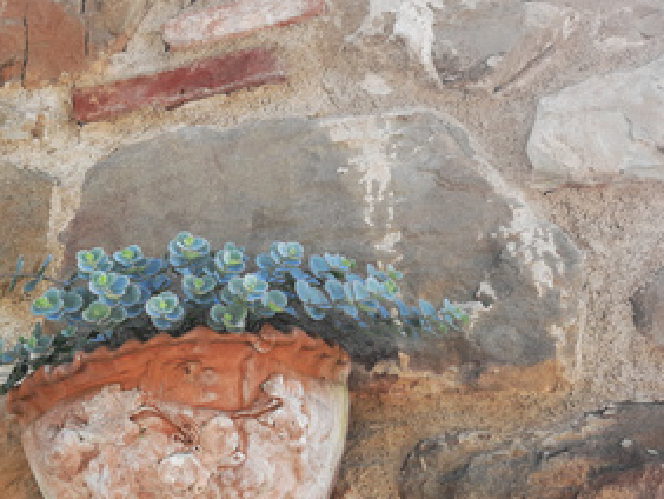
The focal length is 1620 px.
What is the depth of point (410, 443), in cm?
122.2
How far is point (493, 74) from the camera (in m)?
1.321
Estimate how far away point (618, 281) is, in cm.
122.1
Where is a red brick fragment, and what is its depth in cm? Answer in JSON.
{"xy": [177, 85], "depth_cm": 139.4}
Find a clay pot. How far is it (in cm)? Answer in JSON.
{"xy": [189, 453], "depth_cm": 113.1}
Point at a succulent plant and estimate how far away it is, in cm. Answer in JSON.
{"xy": [194, 300], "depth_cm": 115.3}
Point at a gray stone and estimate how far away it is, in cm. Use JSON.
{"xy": [356, 217], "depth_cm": 127.4}
